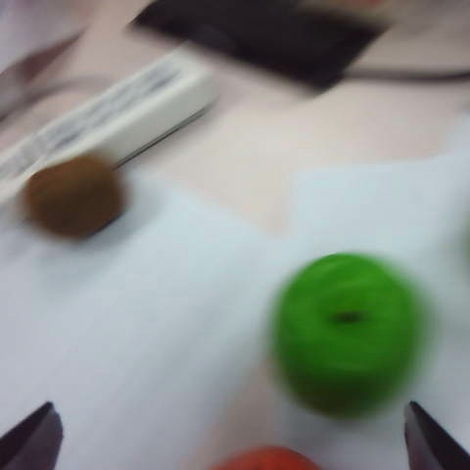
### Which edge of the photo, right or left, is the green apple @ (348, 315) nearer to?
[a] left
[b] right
b

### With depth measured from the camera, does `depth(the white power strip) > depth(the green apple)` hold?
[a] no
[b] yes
b

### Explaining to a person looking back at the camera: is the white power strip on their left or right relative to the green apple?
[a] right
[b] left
a

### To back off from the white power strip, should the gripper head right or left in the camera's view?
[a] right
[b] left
a

